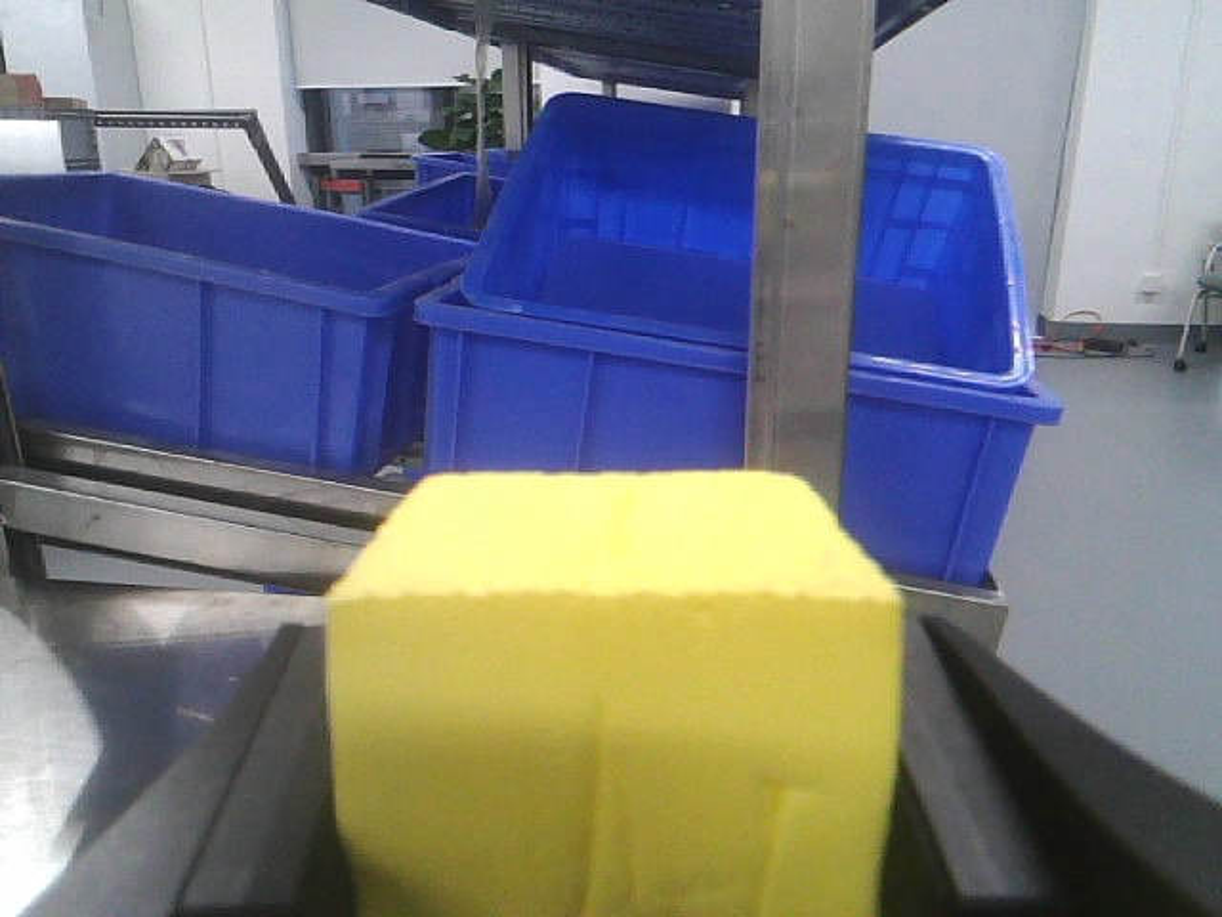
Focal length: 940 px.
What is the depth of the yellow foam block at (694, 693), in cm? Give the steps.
Actual size ≈ 4.8 cm
Edge pixels: (329, 693), (900, 693)
Size in pixels = 900 - 329 = 571 px
Distance = focal length × actual size / size in pixels = 940 × 4.8 / 571 = 7.9 cm
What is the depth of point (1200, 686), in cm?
174.5
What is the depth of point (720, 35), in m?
0.910
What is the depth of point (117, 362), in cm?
73.3
